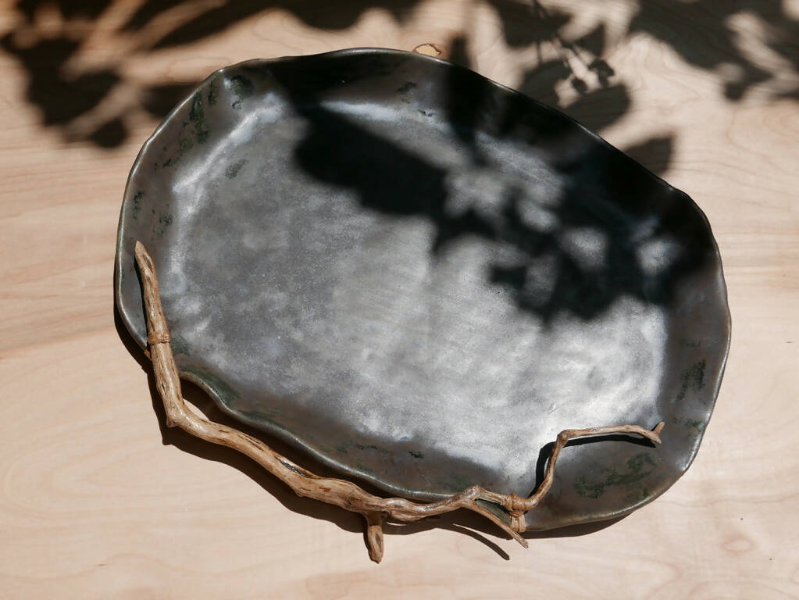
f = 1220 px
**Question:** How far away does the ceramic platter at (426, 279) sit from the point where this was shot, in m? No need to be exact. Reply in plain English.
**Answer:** The z-distance from the camera to the ceramic platter at (426, 279) is 0.72 metres.

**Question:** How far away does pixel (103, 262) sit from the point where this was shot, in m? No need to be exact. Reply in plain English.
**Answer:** The z-distance from the camera to pixel (103, 262) is 0.71 metres.

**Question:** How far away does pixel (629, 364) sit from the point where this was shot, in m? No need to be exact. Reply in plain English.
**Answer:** The z-distance from the camera to pixel (629, 364) is 0.70 metres.

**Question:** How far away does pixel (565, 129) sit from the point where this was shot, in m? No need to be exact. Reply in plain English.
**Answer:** The z-distance from the camera to pixel (565, 129) is 0.72 metres.

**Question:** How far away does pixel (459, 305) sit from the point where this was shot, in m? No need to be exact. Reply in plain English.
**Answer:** The z-distance from the camera to pixel (459, 305) is 0.71 metres.

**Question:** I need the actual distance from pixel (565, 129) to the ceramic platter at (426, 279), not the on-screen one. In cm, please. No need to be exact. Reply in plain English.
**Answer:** Between pixel (565, 129) and the ceramic platter at (426, 279), the distance is 12 centimetres.

